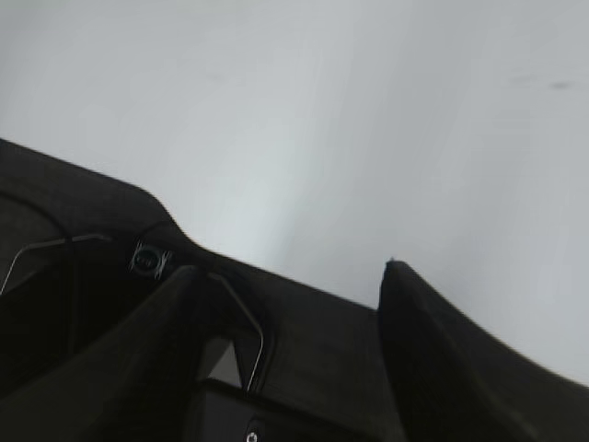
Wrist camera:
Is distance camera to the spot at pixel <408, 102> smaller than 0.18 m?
nope
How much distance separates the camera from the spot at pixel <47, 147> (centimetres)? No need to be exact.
33 cm
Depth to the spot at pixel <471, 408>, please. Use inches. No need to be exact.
3 in
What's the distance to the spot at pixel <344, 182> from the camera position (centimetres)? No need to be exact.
32 cm
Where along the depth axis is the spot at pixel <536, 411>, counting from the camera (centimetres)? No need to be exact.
6 cm
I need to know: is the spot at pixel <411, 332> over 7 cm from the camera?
yep
